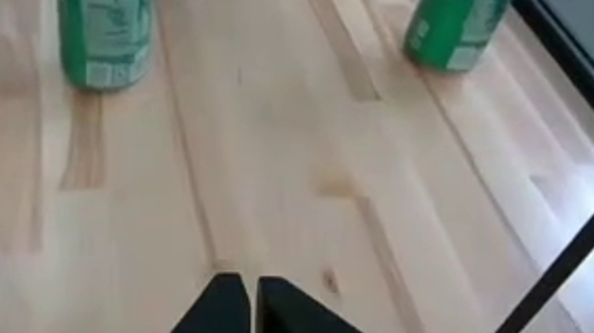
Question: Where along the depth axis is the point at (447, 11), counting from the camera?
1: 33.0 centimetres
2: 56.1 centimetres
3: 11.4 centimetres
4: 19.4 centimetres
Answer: 2

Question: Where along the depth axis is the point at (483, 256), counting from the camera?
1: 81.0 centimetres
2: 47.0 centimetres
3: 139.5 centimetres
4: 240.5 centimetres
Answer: 2

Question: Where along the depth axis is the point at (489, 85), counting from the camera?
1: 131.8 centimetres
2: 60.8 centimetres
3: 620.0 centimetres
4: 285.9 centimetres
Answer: 2

